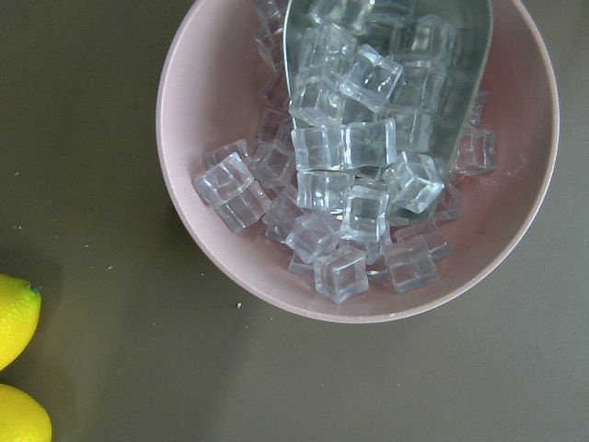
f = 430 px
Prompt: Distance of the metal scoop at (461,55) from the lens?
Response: The distance between the lens and the metal scoop at (461,55) is 21.5cm.

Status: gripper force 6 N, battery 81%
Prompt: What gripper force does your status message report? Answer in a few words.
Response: 6 N

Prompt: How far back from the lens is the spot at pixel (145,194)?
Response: Looking through the camera, the spot at pixel (145,194) is about 31.4cm away.

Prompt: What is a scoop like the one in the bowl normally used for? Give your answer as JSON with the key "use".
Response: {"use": "scooping up and transferring ice or other loose items"}

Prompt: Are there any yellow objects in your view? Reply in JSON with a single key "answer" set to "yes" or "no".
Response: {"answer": "yes"}

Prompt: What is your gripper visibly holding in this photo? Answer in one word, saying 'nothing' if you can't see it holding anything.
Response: Nothing

